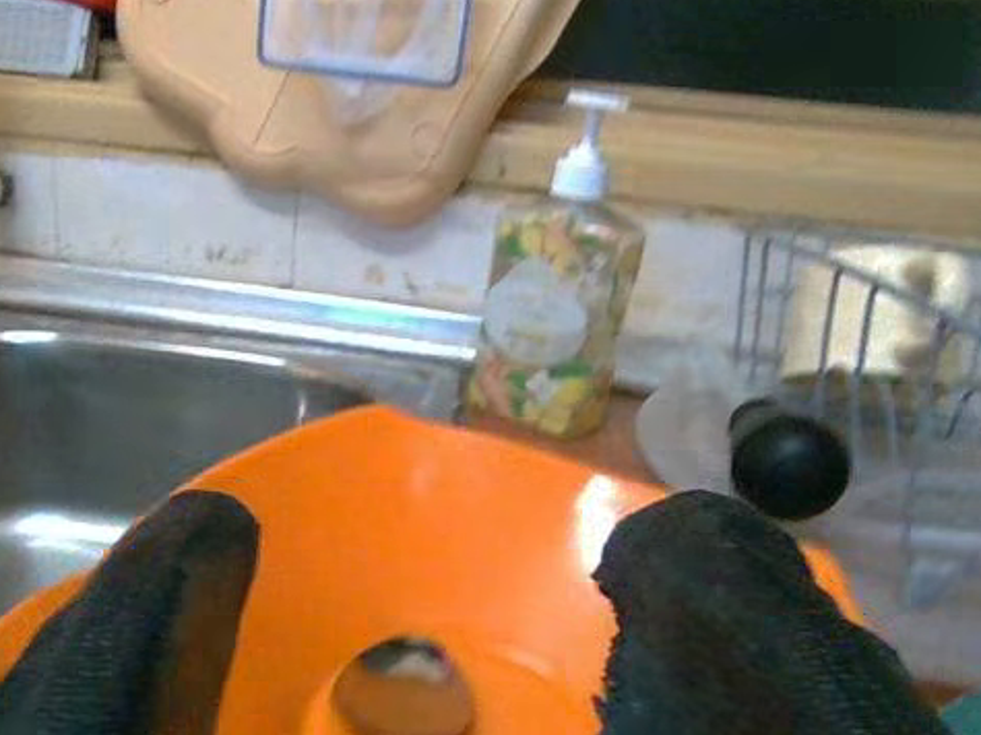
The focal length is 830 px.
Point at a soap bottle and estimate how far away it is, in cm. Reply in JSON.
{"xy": [566, 254], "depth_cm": 43.6}
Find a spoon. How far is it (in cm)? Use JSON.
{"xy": [401, 692], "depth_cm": 24.1}
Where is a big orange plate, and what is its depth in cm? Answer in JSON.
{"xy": [461, 537], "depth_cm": 27.7}
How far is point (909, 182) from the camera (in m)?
0.516
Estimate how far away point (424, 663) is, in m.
0.252
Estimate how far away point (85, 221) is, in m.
0.618
